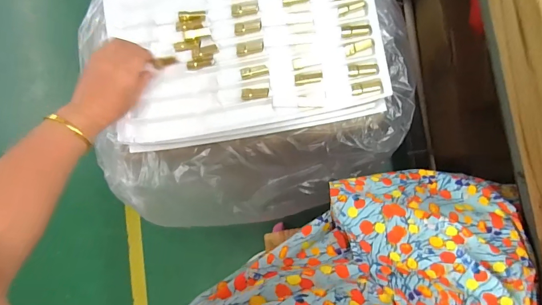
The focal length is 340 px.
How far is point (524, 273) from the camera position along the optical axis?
1.185 feet

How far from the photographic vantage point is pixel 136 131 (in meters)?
0.523

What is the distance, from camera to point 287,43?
50.1 centimetres

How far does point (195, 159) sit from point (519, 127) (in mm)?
437

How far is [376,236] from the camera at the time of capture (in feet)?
1.213

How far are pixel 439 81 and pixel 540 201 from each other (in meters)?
0.479

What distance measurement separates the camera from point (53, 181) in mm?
353

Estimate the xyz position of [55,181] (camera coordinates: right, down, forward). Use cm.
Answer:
(-22.2, 3.0, 35.5)

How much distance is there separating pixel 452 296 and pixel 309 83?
31.3 centimetres

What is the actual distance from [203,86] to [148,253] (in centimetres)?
66.1

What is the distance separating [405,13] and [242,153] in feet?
1.910

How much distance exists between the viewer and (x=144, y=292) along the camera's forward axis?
1.000 m

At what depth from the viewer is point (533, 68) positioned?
325 mm

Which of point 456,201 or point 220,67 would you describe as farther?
point 220,67

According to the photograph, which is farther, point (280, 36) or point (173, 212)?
point (173, 212)

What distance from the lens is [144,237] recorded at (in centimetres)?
99.7

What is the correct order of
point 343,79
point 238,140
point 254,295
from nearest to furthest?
point 254,295, point 343,79, point 238,140

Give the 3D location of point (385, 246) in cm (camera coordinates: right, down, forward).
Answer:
(12.1, 10.0, 36.6)

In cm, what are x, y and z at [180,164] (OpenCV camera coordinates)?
(-14.8, 2.0, 56.6)

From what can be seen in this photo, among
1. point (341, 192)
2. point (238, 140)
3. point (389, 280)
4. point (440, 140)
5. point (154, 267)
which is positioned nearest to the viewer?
point (389, 280)

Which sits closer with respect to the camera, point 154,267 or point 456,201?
point 456,201

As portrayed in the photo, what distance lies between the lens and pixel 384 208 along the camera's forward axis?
370mm

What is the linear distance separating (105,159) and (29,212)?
1.092 feet
